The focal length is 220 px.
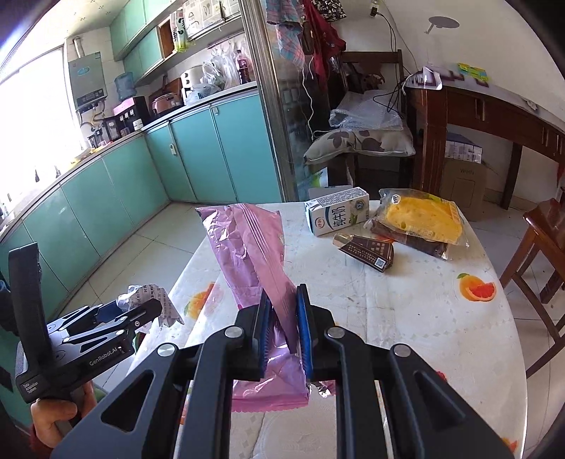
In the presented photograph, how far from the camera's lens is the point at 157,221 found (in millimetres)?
1600

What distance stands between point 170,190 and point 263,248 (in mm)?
1919

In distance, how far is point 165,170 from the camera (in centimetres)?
155.1

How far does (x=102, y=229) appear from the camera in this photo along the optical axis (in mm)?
1250

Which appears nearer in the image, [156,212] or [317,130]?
[317,130]

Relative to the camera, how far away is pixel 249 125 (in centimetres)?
101.9

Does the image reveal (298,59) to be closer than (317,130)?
Yes

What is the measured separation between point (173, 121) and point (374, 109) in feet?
4.079

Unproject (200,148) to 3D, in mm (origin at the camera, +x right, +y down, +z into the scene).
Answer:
(-541, -585, 1256)

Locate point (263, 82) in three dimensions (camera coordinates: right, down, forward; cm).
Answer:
(-7.0, -55.3, 62.6)

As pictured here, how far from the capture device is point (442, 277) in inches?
9.80

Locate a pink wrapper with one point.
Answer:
[254, 254]

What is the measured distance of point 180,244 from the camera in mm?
1262

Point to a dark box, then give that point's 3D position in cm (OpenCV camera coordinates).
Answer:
(367, 252), at (11.7, 2.0, 28.5)

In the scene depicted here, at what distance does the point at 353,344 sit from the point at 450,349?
216mm

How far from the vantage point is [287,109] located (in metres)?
0.741

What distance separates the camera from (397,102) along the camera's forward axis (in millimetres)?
840

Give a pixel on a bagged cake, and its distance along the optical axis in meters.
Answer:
(420, 217), 0.266 meters

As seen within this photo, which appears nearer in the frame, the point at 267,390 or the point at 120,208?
the point at 267,390

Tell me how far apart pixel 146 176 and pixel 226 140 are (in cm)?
92.6
